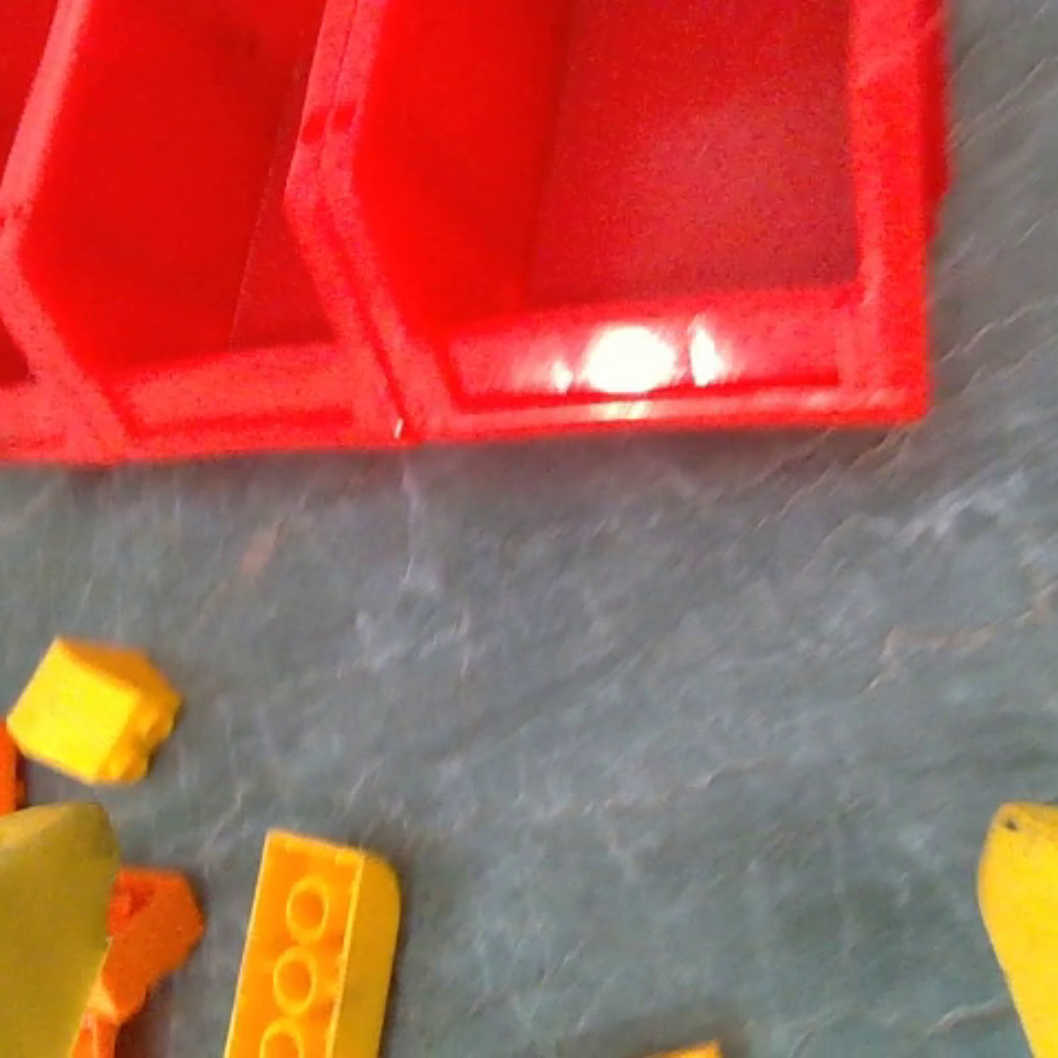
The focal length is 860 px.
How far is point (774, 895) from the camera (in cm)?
18.2
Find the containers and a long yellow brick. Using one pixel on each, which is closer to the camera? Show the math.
Containers: at (671, 364), depth ≈ 18.3 cm
Long yellow brick: at (311, 948), depth ≈ 20.8 cm
Depths: 18.3 < 20.8
Closer to the camera: containers
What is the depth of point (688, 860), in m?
0.192
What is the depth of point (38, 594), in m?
0.325
